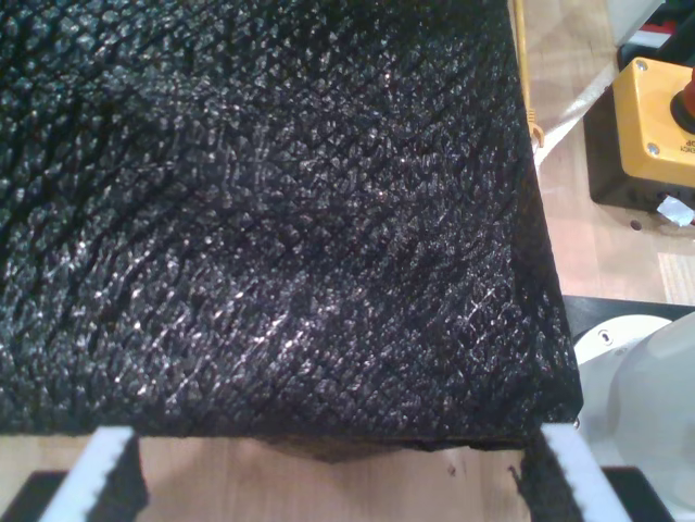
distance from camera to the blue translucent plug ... not visible
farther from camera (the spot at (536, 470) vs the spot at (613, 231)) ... the spot at (613, 231)
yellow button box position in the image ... (652, 109)
